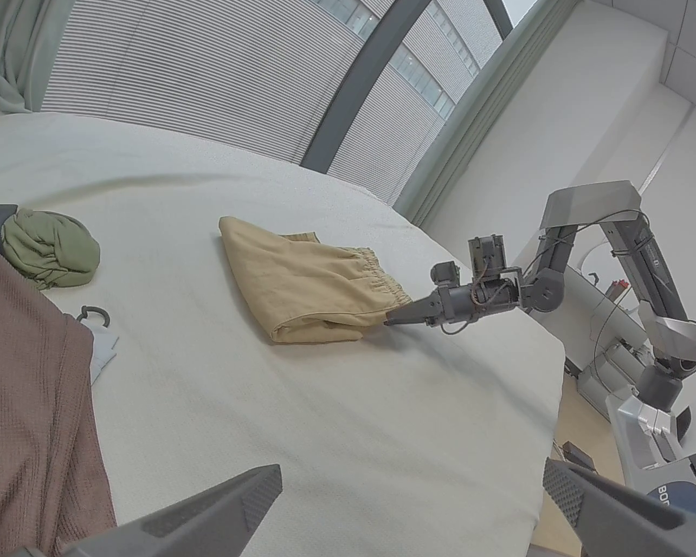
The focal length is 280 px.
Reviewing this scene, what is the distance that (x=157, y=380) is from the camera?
210mm

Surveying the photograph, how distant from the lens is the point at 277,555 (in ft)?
0.425

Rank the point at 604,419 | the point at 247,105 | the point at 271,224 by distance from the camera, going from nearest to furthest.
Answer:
the point at 271,224
the point at 247,105
the point at 604,419

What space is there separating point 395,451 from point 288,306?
19.2cm

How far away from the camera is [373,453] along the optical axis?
23.2cm

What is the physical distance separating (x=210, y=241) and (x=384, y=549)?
1.449ft

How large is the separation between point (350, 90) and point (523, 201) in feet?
4.532

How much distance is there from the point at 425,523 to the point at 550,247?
15.46 inches

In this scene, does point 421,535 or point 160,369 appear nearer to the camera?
point 421,535

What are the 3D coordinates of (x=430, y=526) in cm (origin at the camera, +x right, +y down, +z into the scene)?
(6.3, 21.4, 17.6)

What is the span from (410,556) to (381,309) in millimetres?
300

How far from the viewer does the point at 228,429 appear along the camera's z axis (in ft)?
0.660

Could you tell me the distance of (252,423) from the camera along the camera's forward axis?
0.707 feet

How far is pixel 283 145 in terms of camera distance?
1.465 metres

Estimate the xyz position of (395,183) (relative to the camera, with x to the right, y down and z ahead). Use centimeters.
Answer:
(31.9, -68.1, 197.3)

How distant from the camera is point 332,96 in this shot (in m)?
1.429

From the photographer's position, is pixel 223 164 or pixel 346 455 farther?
pixel 223 164

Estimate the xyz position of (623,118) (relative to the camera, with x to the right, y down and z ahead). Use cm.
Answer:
(199.4, -137.7, 138.8)

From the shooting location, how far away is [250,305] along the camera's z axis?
12.93 inches

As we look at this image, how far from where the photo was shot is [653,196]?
5.038 ft

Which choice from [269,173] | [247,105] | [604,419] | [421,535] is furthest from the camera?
[604,419]

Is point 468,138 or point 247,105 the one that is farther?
point 468,138

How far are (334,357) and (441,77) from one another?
1.981 meters
